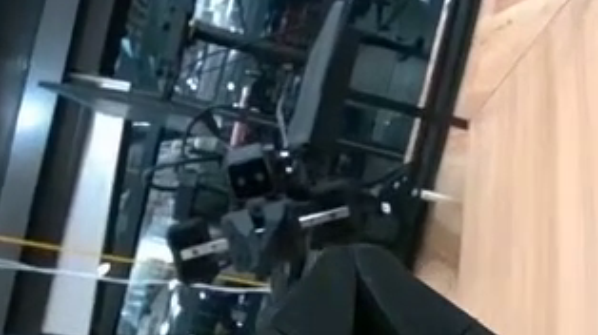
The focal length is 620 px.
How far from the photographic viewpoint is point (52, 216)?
364.7cm

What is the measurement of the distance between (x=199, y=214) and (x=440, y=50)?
37.6cm

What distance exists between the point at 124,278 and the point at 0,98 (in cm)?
128.6

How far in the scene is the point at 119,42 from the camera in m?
3.68

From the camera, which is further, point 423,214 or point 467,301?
point 423,214

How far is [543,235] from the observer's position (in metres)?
0.36

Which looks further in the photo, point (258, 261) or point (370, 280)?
point (258, 261)

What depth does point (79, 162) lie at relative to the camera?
364.9 centimetres

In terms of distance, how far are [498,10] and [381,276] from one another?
0.66 metres

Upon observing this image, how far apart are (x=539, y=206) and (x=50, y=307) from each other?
383.9 cm

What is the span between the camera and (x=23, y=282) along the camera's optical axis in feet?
12.10

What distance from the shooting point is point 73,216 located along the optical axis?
367.5 centimetres

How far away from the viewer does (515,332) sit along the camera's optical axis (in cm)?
36.6

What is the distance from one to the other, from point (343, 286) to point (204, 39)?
1.89m

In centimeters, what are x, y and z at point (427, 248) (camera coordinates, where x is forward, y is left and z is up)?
(73.2, -15.2, -9.6)

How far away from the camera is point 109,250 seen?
3739 millimetres

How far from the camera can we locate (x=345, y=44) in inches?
46.46

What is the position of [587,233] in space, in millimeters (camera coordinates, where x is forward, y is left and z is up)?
(313, -147, -33)

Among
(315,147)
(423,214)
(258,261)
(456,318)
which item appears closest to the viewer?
(456,318)

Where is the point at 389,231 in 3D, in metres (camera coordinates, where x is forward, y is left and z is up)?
(0.759, -0.111, -0.078)

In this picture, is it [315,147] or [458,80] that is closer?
[458,80]

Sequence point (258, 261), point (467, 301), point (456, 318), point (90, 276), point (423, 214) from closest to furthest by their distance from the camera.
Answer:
1. point (456, 318)
2. point (467, 301)
3. point (258, 261)
4. point (423, 214)
5. point (90, 276)

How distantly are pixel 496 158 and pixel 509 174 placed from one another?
0.105ft
